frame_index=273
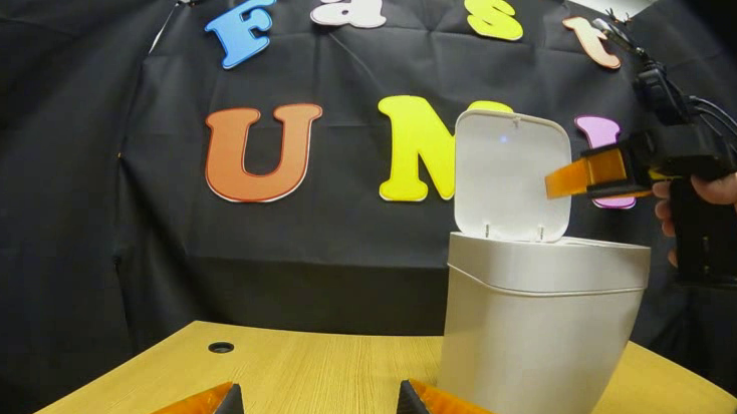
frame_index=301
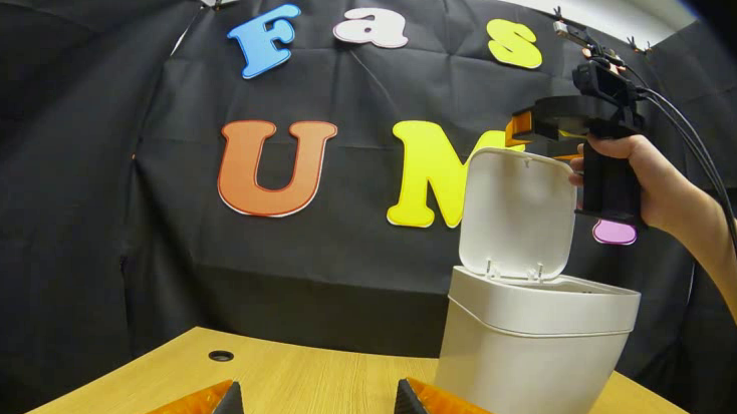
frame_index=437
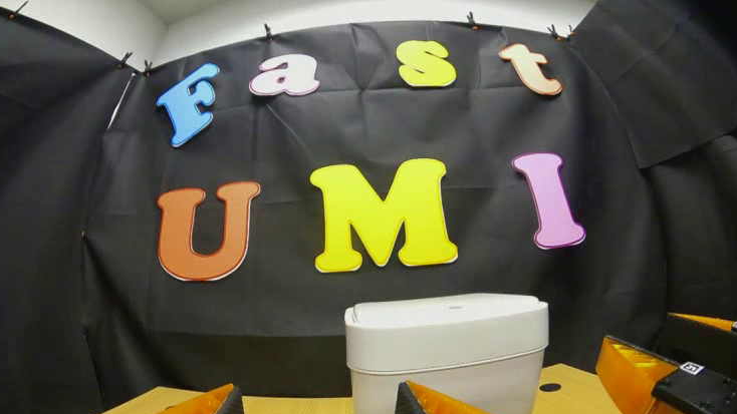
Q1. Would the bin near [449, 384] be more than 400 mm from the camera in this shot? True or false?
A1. False

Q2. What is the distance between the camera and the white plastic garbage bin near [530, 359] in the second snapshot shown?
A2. 216 mm

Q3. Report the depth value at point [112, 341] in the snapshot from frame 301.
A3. 539 mm

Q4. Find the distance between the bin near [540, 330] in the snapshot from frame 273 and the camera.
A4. 212 mm

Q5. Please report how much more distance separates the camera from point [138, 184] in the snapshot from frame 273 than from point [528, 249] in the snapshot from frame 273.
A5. 417 mm

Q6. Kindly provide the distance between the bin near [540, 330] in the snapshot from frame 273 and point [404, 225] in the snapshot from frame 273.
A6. 465 mm

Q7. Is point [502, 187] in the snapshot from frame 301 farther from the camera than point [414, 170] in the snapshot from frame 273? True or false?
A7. False

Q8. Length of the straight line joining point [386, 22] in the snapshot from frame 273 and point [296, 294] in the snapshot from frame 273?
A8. 810 mm

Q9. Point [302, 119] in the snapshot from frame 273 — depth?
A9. 688 mm

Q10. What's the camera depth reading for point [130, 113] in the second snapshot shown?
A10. 623 mm

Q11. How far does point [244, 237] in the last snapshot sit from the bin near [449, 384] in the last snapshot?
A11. 597 mm

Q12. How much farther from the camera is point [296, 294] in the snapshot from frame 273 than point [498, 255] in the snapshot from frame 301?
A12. 254 mm

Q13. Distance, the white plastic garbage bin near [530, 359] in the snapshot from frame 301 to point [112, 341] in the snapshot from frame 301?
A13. 866 mm

